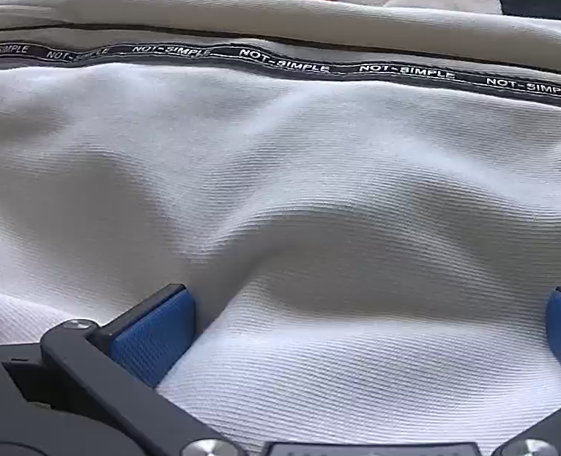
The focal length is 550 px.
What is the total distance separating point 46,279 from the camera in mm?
161

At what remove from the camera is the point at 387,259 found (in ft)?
0.48

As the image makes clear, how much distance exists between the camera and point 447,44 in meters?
0.23

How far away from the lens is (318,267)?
0.491 ft

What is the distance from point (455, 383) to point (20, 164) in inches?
6.64

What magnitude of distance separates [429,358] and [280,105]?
0.12 metres

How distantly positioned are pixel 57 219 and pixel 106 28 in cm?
14.1

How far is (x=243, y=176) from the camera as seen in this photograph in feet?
0.57

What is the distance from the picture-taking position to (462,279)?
142 millimetres

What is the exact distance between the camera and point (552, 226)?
144 mm

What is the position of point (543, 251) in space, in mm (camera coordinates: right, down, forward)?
(73, 8, 142)

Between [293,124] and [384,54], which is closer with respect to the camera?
[293,124]

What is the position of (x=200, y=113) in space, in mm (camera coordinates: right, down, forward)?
(-31, -43, 204)

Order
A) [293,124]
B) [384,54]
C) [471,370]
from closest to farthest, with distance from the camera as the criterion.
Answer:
[471,370] < [293,124] < [384,54]

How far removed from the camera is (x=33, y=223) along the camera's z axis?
7.05 inches

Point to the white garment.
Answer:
[368, 182]

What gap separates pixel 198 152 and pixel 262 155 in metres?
0.02

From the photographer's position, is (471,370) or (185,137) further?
(185,137)
